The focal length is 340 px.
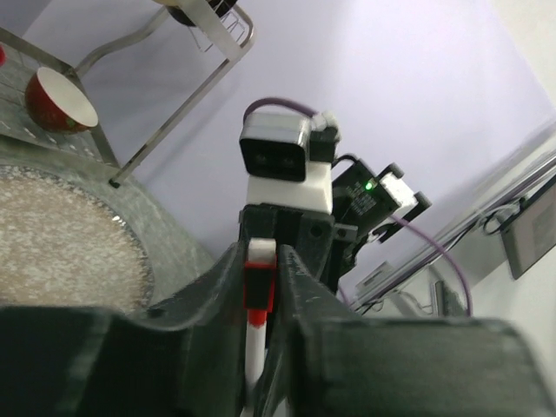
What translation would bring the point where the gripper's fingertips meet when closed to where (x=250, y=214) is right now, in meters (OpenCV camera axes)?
(-0.010, -0.016, 0.064)

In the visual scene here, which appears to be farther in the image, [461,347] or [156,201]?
[156,201]

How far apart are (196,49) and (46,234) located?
524 mm

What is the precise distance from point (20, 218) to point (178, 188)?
42.1 centimetres

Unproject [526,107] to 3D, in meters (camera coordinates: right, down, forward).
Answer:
(0.592, -0.245, 0.796)

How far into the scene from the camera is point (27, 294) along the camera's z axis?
0.36m

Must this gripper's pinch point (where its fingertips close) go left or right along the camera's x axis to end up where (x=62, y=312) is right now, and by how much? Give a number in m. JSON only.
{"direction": "left", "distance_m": 0.016}

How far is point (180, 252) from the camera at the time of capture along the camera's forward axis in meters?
0.71

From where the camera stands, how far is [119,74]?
0.78m

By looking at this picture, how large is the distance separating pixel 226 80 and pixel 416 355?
82.1cm

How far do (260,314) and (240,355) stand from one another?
2.9cm

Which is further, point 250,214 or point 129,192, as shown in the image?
point 129,192

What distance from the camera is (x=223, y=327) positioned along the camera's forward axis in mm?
80

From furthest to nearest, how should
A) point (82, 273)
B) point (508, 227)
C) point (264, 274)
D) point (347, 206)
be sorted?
point (508, 227) > point (82, 273) > point (347, 206) > point (264, 274)

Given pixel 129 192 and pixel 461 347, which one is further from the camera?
pixel 129 192

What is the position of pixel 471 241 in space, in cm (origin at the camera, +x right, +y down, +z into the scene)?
(53.2, 8.5, 92.4)

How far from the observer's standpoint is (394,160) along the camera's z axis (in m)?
0.82

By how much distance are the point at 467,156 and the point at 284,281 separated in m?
0.87

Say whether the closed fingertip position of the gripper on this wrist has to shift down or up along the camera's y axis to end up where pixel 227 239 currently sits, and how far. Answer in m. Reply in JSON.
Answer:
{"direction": "down", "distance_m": 0.055}

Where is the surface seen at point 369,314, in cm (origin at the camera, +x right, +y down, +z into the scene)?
(23.2, 25.9, 84.9)

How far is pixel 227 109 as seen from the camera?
79.3 centimetres

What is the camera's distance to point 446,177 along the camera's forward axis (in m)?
0.83

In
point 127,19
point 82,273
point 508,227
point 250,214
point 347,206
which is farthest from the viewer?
point 127,19

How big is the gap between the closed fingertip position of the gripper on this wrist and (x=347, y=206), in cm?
14.9

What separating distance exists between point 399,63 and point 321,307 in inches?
32.49

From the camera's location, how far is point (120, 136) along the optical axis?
0.81m

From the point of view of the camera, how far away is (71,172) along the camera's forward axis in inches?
23.41
